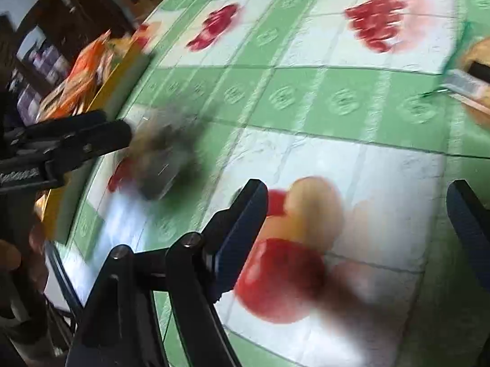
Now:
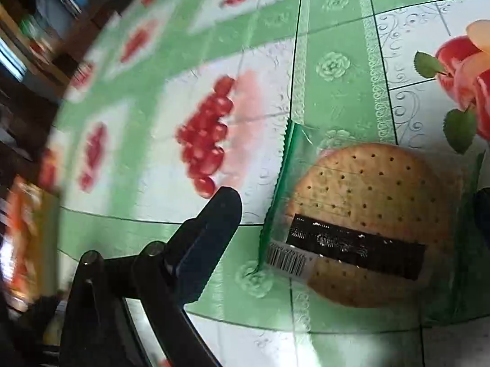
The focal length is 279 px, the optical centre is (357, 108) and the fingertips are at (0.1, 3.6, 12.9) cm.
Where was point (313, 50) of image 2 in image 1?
out of view
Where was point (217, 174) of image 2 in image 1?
[391, 40]
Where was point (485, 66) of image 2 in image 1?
out of view
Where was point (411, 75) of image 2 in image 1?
out of view
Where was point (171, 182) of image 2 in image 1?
[335, 40]
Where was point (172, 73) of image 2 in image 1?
out of view
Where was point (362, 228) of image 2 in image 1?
out of view
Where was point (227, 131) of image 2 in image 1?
[402, 17]
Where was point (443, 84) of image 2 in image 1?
out of view
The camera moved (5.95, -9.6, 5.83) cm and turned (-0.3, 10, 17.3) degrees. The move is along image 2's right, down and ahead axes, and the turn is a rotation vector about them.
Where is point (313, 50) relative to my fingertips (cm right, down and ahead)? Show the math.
Same point in image 1: out of view, so can't triangulate
Depth ≈ 19.0 cm
Right of the camera = (x − centre x) × depth / focal length = (313 − 357) × 19.0 / 279 = -3.0 cm
Down from the camera = (y − centre y) × depth / focal length = (50 − 108) × 19.0 / 279 = -3.9 cm
From the fingertips = (right, down, depth) − fingertips = (-3.0, -3.9, 19.0) − (0.1, 3.6, 12.9) = (-3.1, -7.5, 6.1) cm
Between the fingers? no
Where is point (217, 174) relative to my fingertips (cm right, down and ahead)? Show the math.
Same point in image 1: (391, 40)
Lens distortion: too large to triangulate
Depth ≈ 15.6 cm
Right of the camera ≈ -8.8 cm
Down from the camera ≈ 4.2 cm
From the fingertips = (right, down, depth) − fingertips = (-8.8, 4.2, 15.6) − (0.1, 3.6, 12.9) = (-8.9, 0.6, 2.7) cm
Between the fingers? no
